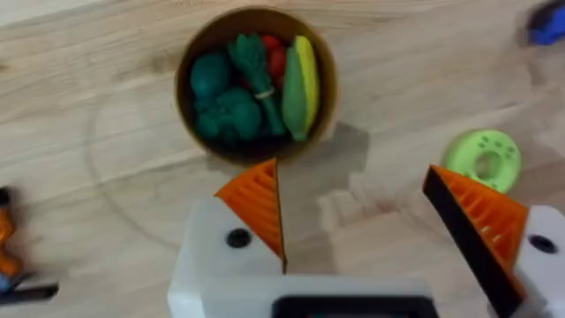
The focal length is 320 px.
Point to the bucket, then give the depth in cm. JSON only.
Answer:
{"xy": [328, 65], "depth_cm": 29.5}

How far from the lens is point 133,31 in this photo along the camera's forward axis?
13.44 inches

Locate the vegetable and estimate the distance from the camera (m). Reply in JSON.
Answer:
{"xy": [300, 85], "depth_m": 0.285}

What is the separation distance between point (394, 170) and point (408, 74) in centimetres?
11.7

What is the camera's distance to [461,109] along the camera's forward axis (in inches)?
15.79

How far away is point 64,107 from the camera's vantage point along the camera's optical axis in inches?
13.63

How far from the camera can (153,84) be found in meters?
0.353

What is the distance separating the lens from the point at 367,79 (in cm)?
38.1

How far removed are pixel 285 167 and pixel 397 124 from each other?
147 mm

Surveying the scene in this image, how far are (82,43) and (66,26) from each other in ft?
0.072

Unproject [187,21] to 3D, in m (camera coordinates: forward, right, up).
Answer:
(0.346, -0.100, 0.151)

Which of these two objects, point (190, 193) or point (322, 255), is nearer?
point (190, 193)

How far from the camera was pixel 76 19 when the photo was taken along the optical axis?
0.333m

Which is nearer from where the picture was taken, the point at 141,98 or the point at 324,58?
the point at 324,58

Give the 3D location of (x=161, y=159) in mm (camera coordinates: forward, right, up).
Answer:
(368, -135, 3)

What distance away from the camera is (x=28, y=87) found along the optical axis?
338mm

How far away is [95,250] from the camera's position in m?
0.376

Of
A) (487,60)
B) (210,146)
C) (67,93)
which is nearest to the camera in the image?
(210,146)

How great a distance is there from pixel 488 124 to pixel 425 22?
0.504ft
